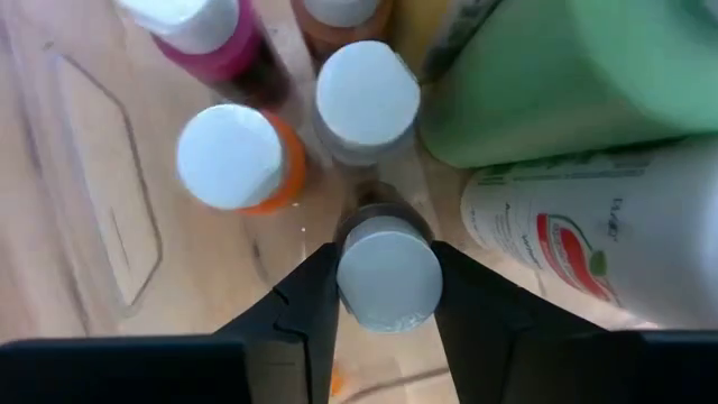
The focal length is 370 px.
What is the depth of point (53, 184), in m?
0.191
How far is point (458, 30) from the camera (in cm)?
11.9
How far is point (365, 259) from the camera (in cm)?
9.2
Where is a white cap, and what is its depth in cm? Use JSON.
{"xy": [230, 157], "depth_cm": 9.2}
